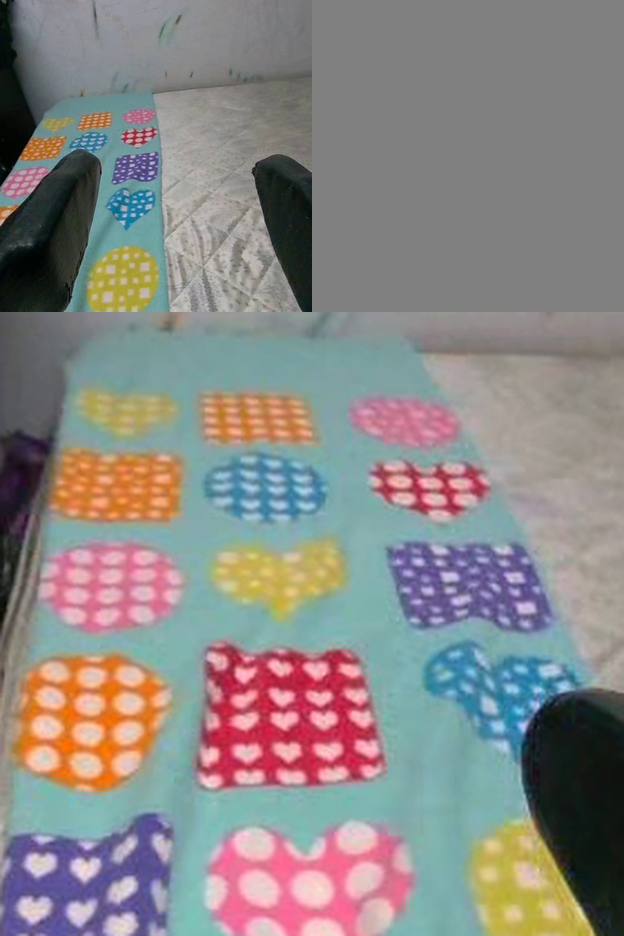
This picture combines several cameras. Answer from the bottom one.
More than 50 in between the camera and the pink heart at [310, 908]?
no
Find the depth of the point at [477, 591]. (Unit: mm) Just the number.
837
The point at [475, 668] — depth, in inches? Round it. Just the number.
29
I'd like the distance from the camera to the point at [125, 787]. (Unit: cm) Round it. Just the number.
59
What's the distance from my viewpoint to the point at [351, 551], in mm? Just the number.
869
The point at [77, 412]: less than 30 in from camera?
no
